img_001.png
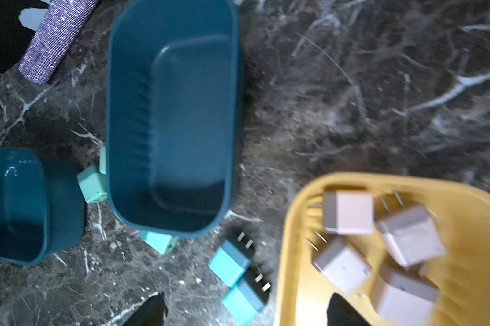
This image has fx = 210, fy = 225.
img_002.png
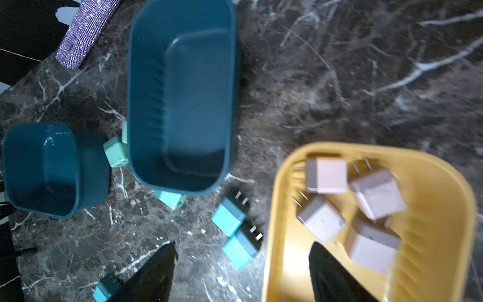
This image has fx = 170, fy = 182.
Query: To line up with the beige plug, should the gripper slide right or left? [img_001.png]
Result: right
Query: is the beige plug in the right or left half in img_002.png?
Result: right
